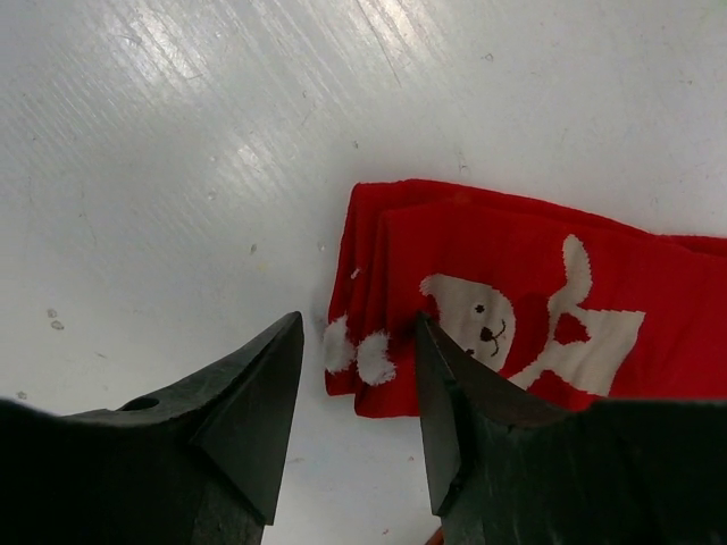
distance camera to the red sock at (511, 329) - 15.2 centimetres
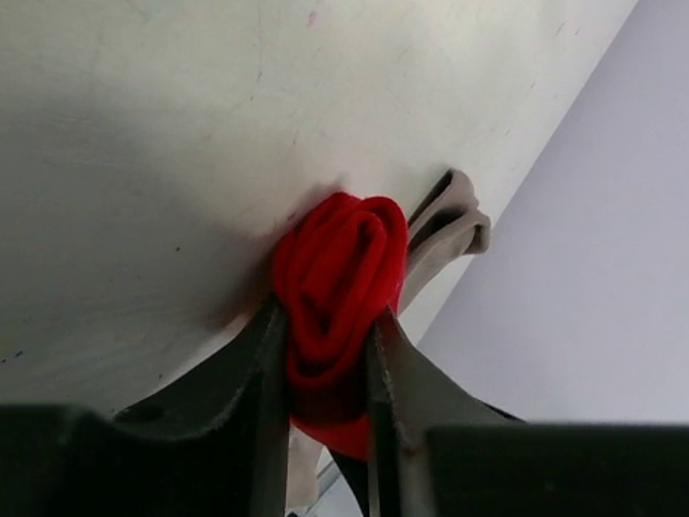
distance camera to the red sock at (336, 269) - 13.8 centimetres
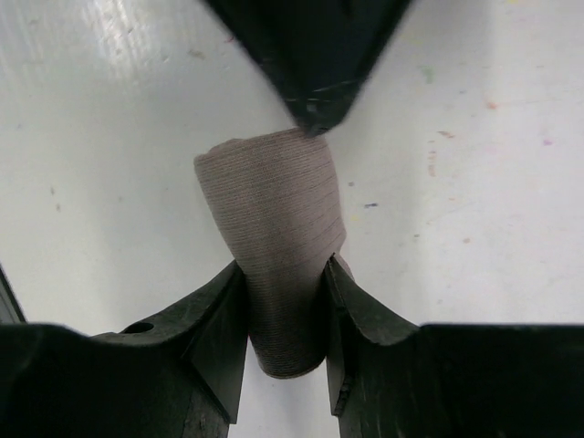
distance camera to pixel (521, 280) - 21.8 centimetres
